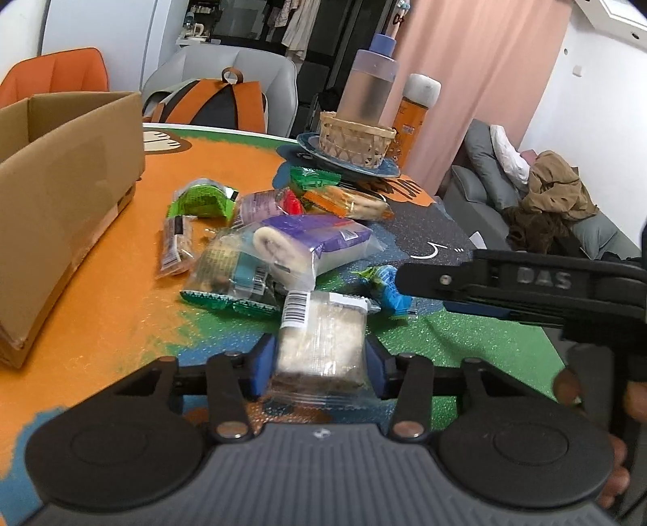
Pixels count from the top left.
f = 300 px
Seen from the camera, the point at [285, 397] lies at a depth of 13 centimeters.
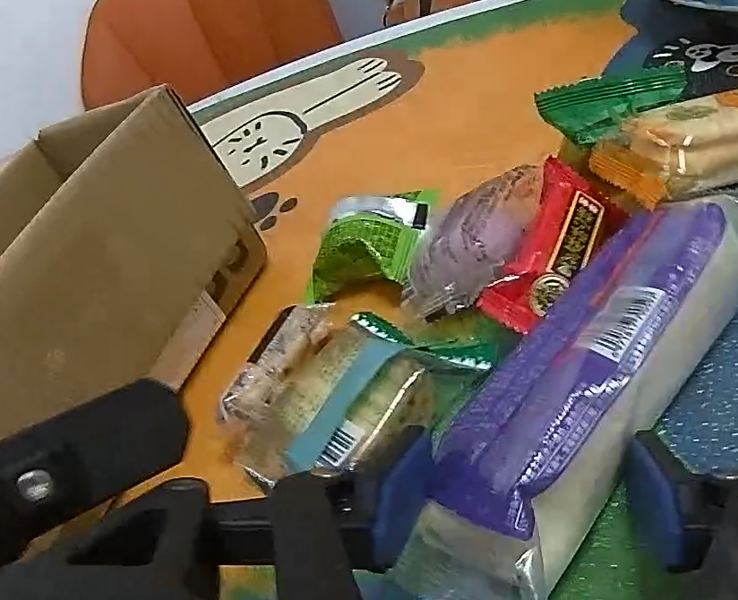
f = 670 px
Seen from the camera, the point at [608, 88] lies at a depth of 22 centimeters.
